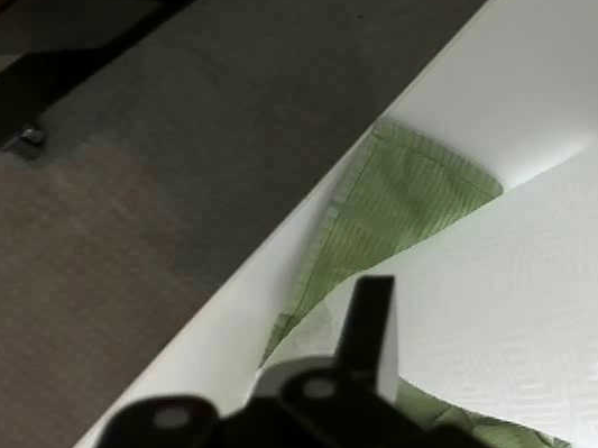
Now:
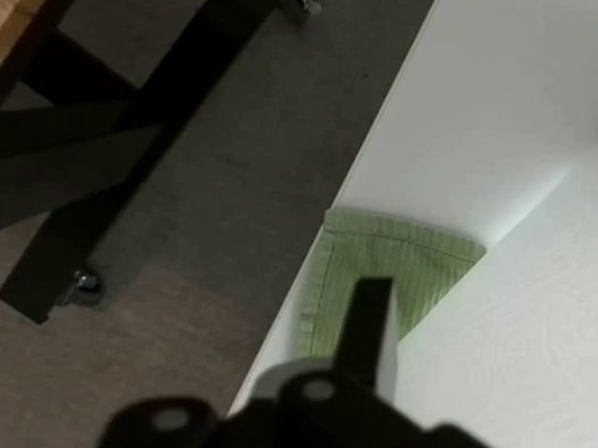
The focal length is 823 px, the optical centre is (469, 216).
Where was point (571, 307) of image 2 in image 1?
out of view
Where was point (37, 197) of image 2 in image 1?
[49, 35]
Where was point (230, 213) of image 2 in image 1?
[192, 109]
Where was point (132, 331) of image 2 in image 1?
[62, 196]
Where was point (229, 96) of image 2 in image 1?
out of view
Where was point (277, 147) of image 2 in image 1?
[256, 59]
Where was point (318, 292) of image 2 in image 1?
[350, 185]
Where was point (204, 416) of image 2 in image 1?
on the gripper
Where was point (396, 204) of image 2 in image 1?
[436, 129]
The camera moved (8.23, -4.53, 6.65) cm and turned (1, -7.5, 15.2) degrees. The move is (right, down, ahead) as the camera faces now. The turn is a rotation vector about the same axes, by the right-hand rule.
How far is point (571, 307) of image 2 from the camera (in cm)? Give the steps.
Same point in image 1: out of view, so can't triangulate
Estimated depth ≈ 33.2 cm
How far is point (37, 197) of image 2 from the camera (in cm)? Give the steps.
Same point in image 1: (49, 35)
Lens distortion: small
Corrected for the turn = (49, 35) rotated by (-1, 7.5, -15.2) degrees = (149, 155)
Shift in x = 149 − 37 = 112 px
Pixels from centre = 149 − 469 = -320 px
Depth = (focal length × move right − pixels from centre × move ahead) ÷ shift = (823 × 8.23 − (-320) × 6.65) ÷ 112 = (6773.29 − (-2128)) ÷ 112 = 8901.29 ÷ 112 = 79.5 cm
